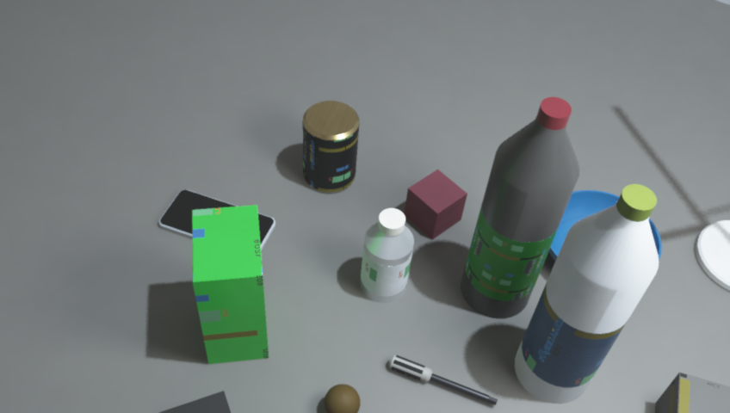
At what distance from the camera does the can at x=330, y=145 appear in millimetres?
986
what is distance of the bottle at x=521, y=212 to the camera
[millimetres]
792
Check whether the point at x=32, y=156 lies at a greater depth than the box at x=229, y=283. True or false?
true
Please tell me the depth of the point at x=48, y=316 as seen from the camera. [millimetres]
909
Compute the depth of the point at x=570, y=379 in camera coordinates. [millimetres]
831
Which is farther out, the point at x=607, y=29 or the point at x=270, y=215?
point at x=607, y=29
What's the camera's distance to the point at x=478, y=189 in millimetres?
1081
